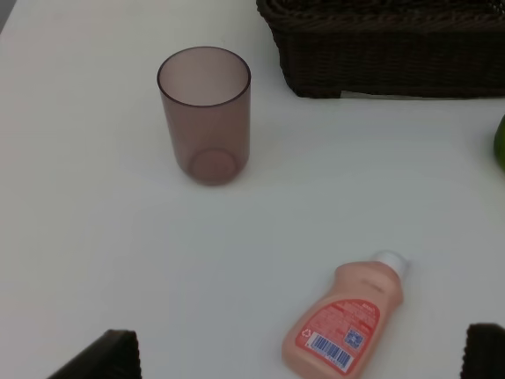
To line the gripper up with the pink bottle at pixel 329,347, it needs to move 26 millimetres right.
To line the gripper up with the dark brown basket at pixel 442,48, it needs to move 137 millimetres right.
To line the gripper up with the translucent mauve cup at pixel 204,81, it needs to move 68 millimetres left.
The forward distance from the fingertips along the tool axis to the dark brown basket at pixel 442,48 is 389 millimetres.
